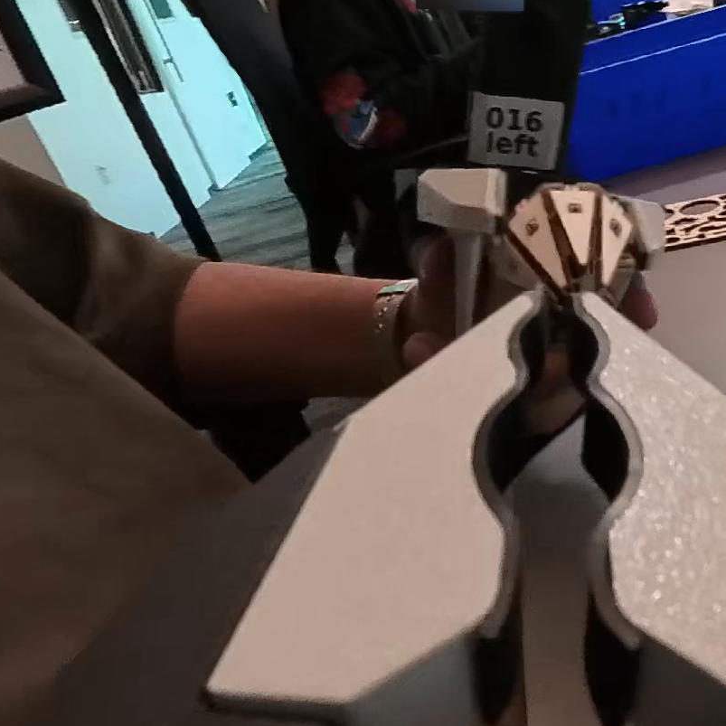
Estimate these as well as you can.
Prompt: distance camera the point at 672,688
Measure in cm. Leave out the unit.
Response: 6.3

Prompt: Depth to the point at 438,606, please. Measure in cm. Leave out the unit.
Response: 7.3

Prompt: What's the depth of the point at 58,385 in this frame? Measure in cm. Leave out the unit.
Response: 34.6

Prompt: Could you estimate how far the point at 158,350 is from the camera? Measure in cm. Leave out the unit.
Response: 44.8

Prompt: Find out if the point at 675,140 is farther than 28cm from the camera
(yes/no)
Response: yes

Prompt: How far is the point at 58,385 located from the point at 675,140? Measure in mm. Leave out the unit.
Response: 563

